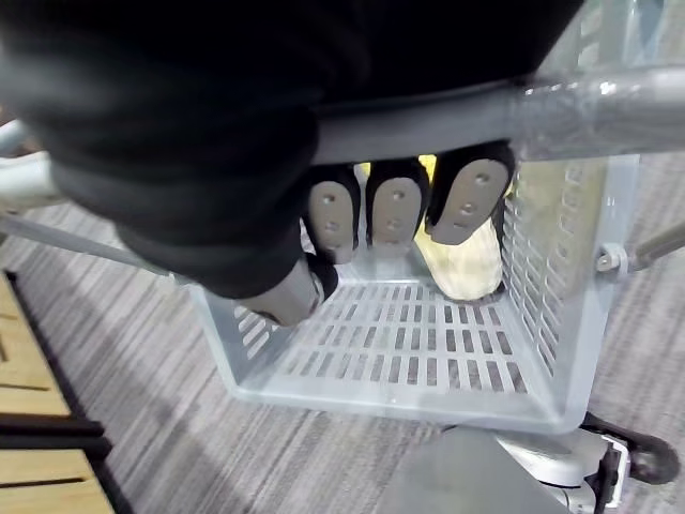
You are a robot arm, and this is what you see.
**The spot at (390, 161) — depth? Answer in centimetres. Answer in a sentence.**
It's about 7.5 cm away.

**Estimate the camera's range to the handle @ (600, 108). Answer in centimetres. Tell me briefly.**
5.9 cm or so.

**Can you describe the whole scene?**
A black robotic hand with grey fingertip pads reaches over a light plastic basket with slotted sides and base. A pale yellowish item lies inside the basket, partly hidden by the fingers. Below is a streaky grey floor, with light wooden slats at the left and a dark wheel at the lower right.

**the depth at the spot at (307, 220)? Answer in centimetres. Answer in a sentence.**
It's 9.2 cm away.

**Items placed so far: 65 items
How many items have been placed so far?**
65 items

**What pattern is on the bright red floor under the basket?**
The floor isn't bright red; it is grey with a streaky pattern.

**Find the distance between the spot at (338, 223) and the camera. Answer in centimetres. Answer in a sentence.**
That's 9.3 cm.

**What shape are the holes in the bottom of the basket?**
Rounded rectangular slots

